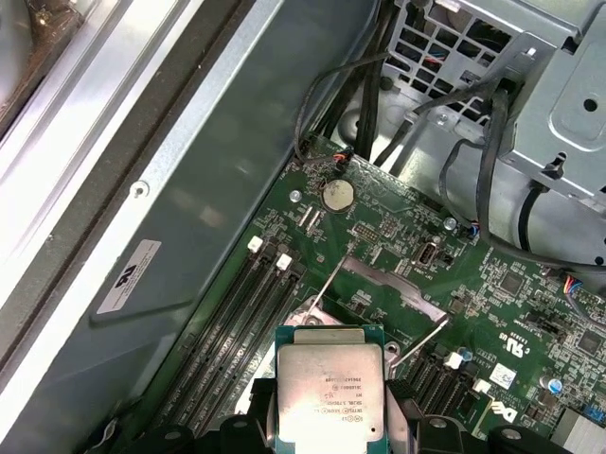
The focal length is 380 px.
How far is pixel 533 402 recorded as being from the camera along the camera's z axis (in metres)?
0.227

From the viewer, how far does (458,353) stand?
229mm

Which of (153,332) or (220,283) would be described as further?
(220,283)

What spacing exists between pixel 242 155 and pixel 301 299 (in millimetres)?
108

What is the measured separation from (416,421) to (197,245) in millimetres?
120

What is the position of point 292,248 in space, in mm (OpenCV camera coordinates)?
(-6, 10, 242)

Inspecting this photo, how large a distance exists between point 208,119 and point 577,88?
0.531 ft

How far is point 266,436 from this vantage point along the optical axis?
0.121 metres

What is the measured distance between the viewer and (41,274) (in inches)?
3.67

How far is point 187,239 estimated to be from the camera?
0.164m

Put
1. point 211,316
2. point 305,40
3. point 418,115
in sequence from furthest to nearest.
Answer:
point 418,115 > point 211,316 > point 305,40

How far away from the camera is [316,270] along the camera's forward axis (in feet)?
0.789

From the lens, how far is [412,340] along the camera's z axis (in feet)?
0.767

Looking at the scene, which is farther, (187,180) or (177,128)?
(187,180)

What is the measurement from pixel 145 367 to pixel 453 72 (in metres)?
0.257

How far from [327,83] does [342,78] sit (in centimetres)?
3.2

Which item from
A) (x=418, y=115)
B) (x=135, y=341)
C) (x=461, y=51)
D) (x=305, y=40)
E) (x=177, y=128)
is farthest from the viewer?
(x=418, y=115)

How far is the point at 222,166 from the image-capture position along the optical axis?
15.3 cm

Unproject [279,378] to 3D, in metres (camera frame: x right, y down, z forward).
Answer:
(-0.009, 0.059, 0.151)

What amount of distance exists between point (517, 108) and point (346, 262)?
12.4cm

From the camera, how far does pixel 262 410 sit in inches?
5.08

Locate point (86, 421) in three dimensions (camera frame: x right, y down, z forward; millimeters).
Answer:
(-108, 95, 187)

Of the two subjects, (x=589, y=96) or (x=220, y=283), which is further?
(x=220, y=283)
